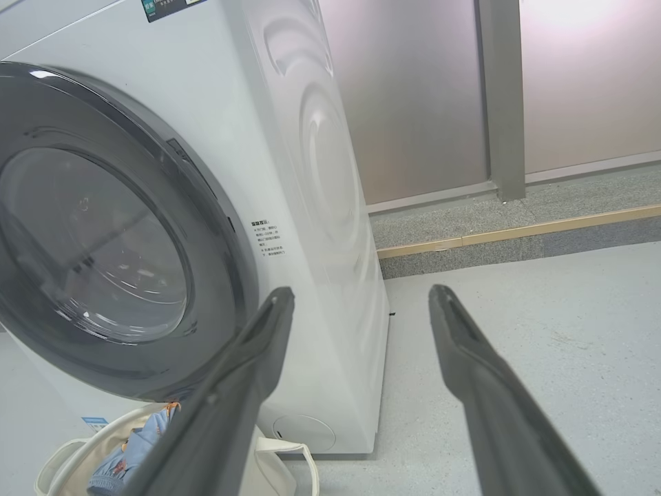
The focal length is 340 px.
**Question:** From this vantage point, how far off is the door @ (88,234)?
[1] 79.7 centimeters [2] 54.0 centimeters
**Answer:** [2]

**Question:** Tell me if pixel (478,226) is beyond 78 centimeters from the camera.
[1] Yes [2] No
**Answer:** [1]

**Question:** Is the distance from the camera to pixel (560,117) smaller than the distance from the camera to pixel (177,93)?
[1] Yes [2] No
**Answer:** [2]

**Question:** What's the straight distance from pixel (560,117) over to the pale panelled wall @ (611,76)?
[1] 19.9 centimeters [2] 40.0 centimeters
**Answer:** [1]

**Question:** For my depth test, please say which of the pale panelled wall @ (611,76) and pixel (613,420) is the farther object.
[1] the pale panelled wall @ (611,76) [2] pixel (613,420)
**Answer:** [1]

**Question:** Based on this photo, what's the distance between pixel (655,297) and the door @ (88,234)?
[1] 240.8 centimeters [2] 119.1 centimeters
**Answer:** [2]

**Question:** What's the additional depth of pixel (425,256) compared with pixel (432,371)?
[1] 10.8 centimeters [2] 5.9 centimeters [3] 35.8 centimeters [4] 19.7 centimeters
**Answer:** [3]

**Question:** How far from the camera would you say pixel (655,297) is?
[1] 153.7 centimeters [2] 75.2 centimeters
**Answer:** [2]

